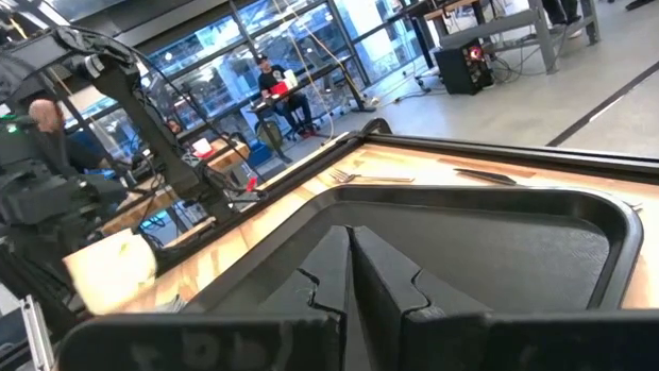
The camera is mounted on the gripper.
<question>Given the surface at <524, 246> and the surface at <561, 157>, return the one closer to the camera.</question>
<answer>the surface at <524, 246></answer>
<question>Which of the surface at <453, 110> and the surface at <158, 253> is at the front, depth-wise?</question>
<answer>the surface at <158, 253></answer>
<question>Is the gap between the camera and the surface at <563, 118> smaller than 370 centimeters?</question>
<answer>yes</answer>
